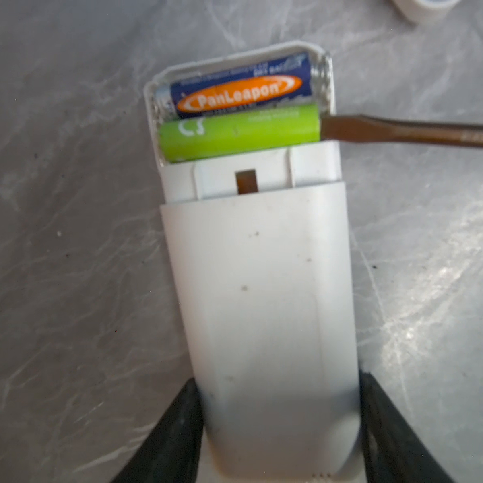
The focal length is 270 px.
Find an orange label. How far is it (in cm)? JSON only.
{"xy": [244, 91], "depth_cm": 7.1}
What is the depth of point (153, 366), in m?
0.107
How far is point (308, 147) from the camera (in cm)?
7.1
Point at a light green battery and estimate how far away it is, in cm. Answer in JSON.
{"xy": [196, 138], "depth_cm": 7.2}
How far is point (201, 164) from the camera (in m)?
0.074
